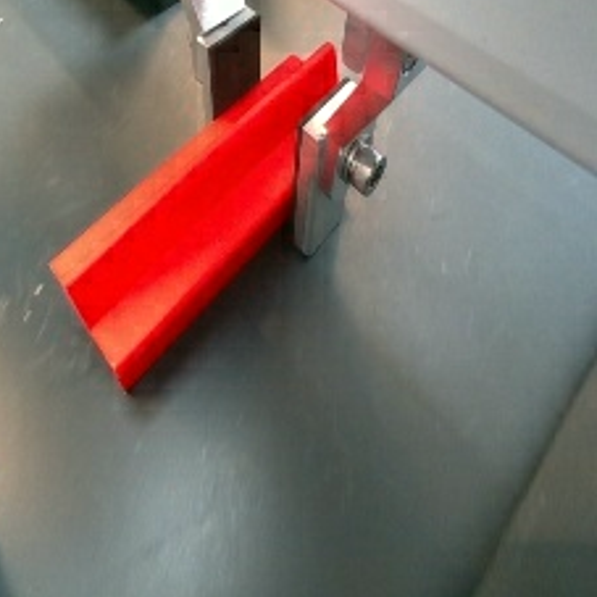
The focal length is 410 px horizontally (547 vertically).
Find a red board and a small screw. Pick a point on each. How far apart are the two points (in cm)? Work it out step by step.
Red board: pixel (153, 261), depth ≈ 12.8 cm
Small screw: pixel (361, 167), depth ≈ 12.2 cm
Gap in the image plane ≈ 6.7 cm
Depth gap = 12.8 - 12.2 = 0.6 cm
Total distance = √(gap in the image plane² + depth gap²) = √(6.7² + 0.6²) = 6.7 cm
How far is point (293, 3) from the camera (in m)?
0.204
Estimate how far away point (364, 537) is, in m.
0.101
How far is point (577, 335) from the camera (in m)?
0.123
